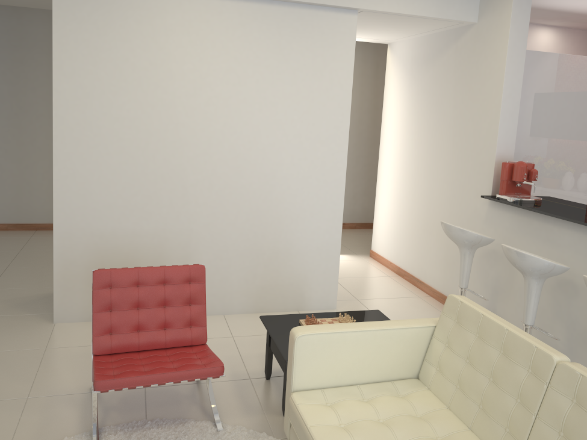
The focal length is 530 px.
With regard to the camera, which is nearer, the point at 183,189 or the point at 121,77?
the point at 121,77

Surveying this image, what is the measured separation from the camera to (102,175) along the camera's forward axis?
4304 mm

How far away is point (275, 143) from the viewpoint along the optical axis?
4652 mm

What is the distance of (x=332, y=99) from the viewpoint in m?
4.72

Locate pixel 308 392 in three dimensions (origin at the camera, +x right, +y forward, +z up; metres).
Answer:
(0.08, 2.75, -0.87)

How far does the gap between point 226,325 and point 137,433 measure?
161cm

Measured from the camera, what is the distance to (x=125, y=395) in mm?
3441

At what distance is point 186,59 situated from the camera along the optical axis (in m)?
4.30

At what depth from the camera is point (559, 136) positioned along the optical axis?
197 inches

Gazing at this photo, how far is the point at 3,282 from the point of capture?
5327mm

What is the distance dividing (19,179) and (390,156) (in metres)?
5.01

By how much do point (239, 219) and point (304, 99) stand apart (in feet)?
3.97

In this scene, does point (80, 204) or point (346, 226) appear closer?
point (80, 204)

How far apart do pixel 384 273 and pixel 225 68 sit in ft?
10.6

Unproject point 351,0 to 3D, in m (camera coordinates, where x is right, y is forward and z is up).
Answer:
(0.50, 4.49, 1.89)

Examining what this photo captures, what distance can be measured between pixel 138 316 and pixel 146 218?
4.35 ft

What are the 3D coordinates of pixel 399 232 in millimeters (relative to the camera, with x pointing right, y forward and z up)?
(1261, 6371, -141)

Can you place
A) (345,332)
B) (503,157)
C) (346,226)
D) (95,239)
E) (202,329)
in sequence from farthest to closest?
(346,226) > (503,157) > (95,239) > (202,329) > (345,332)

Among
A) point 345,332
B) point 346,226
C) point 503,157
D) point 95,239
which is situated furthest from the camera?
point 346,226

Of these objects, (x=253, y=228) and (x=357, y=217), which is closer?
(x=253, y=228)

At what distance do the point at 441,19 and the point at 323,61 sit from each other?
1.20 meters

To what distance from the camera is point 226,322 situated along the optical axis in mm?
4678

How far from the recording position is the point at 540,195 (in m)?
5.09
